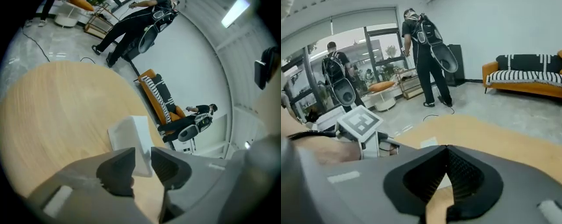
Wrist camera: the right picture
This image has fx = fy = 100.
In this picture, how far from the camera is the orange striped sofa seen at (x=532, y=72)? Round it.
70 cm
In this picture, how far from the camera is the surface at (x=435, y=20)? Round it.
205 cm
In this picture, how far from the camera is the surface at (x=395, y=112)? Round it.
189 cm
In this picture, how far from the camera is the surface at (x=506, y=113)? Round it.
85 cm
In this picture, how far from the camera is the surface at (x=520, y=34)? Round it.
73 cm
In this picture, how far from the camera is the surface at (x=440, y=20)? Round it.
193 cm
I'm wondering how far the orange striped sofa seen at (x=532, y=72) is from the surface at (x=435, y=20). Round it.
273 cm
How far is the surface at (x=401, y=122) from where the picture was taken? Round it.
150 cm
